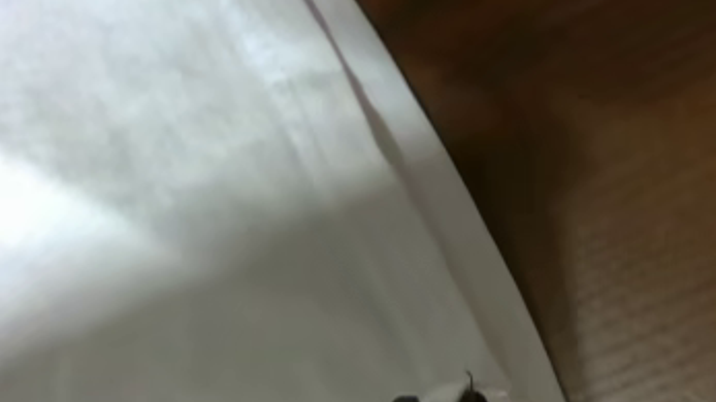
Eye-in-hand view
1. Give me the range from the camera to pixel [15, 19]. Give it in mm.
176
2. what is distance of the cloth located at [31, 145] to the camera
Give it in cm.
18.2
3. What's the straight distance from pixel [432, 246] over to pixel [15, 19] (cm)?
11.7
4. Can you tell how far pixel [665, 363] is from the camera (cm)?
15.6
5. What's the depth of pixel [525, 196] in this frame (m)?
0.156
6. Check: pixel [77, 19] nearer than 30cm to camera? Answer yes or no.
yes
